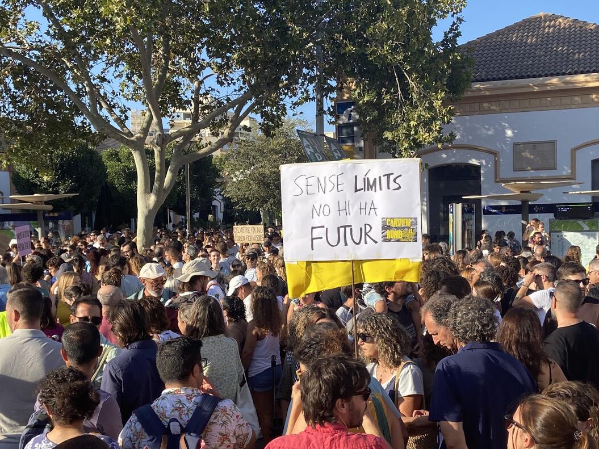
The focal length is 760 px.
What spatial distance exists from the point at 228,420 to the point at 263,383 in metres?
2.44

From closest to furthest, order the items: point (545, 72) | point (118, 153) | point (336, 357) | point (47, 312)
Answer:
point (336, 357)
point (47, 312)
point (545, 72)
point (118, 153)

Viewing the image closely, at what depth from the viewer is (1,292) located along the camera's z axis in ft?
25.6

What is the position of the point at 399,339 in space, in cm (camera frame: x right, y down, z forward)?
(56, 64, 417)

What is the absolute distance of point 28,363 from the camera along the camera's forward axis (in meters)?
4.49

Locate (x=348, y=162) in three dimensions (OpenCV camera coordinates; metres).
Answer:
(0.32, -0.40, 4.84)

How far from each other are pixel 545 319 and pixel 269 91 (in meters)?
14.0

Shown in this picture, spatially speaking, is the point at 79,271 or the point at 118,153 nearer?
the point at 79,271

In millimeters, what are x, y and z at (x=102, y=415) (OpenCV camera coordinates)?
(-1005, 975, 3879)

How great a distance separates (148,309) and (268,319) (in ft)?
4.05

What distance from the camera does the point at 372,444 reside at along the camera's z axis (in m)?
2.92

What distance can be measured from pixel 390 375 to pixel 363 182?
4.22 feet

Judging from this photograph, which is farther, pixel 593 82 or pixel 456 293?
pixel 593 82

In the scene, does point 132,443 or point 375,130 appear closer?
point 132,443

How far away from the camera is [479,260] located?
9.77m

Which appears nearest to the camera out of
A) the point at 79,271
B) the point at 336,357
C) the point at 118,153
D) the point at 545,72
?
the point at 336,357

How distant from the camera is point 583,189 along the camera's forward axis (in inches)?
967

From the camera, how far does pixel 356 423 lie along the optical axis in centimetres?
315

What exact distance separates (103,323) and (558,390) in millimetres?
4182

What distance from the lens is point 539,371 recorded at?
13.7 ft

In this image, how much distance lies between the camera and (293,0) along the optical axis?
1904cm

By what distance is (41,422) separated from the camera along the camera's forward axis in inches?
139

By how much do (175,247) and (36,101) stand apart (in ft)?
35.0
